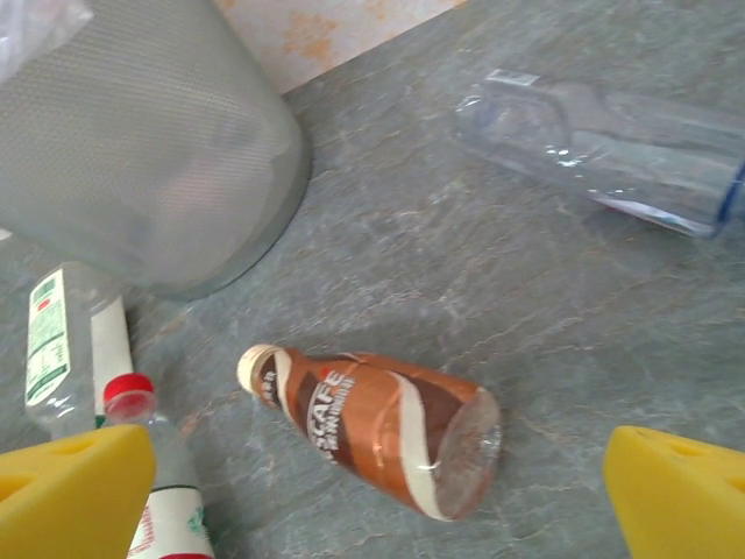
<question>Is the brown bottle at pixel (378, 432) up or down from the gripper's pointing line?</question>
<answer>Down</answer>
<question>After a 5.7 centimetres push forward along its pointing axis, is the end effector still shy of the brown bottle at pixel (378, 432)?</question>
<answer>Yes</answer>
